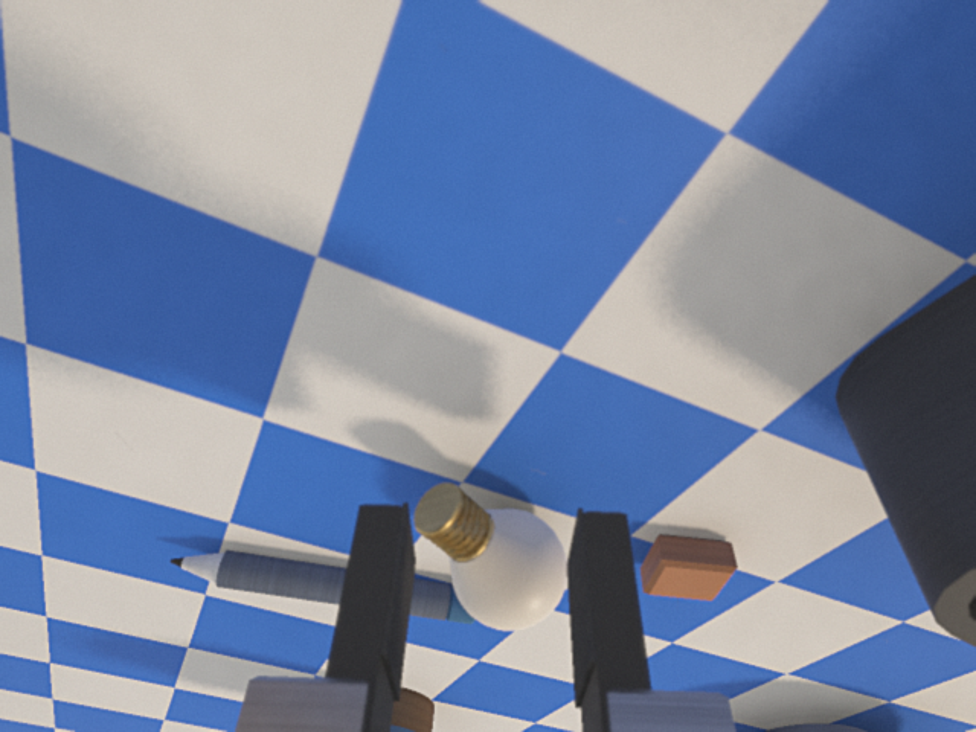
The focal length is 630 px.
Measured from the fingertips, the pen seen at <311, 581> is 8.6 centimetres away.
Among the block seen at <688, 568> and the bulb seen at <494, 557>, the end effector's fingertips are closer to the bulb.
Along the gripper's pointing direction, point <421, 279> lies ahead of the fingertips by 2.9 centimetres.
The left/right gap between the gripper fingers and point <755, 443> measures 6.0 centimetres right.
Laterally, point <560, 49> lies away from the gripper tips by 0.9 centimetres right.
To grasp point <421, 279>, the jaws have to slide left.
